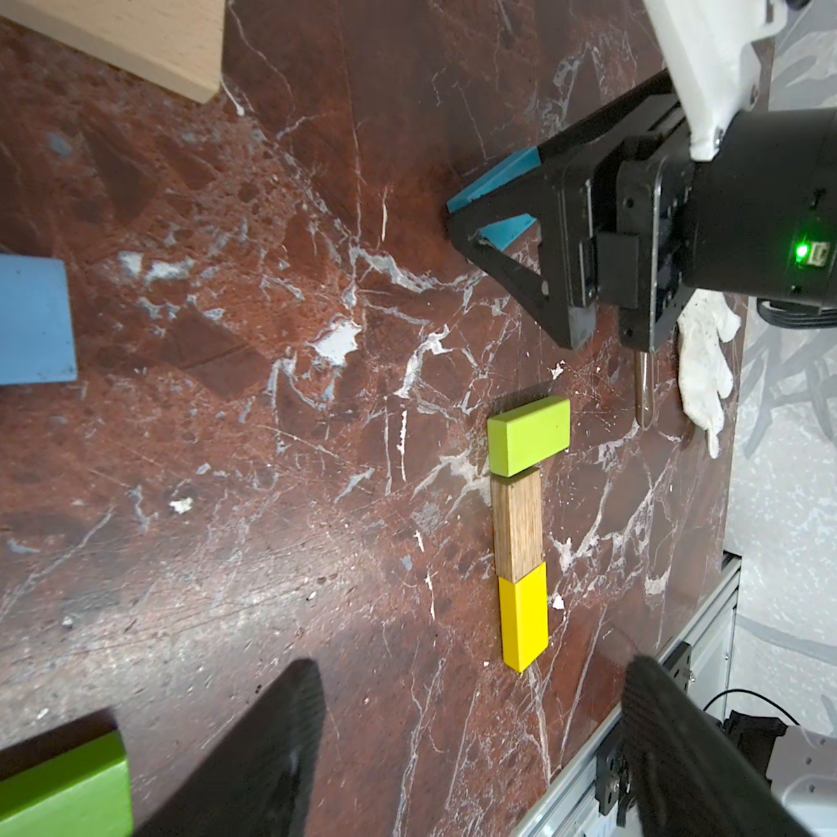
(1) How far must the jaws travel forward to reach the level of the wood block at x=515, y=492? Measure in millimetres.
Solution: Something like 156 millimetres.
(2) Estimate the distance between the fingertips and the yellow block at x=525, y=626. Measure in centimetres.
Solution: 20.9 centimetres.
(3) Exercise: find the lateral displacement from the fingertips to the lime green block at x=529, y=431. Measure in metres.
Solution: That's 0.032 metres right.
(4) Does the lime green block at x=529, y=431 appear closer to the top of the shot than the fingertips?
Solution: Yes.
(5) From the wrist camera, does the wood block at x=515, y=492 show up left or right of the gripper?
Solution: It's right for the wood block at x=515, y=492.
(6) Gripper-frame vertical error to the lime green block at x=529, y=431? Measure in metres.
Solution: Go 0.039 metres down.
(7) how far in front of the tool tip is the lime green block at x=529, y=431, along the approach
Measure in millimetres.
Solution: I'd say 172 millimetres.
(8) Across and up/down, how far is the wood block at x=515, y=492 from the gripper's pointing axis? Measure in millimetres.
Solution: Shift 24 millimetres right and 68 millimetres down.
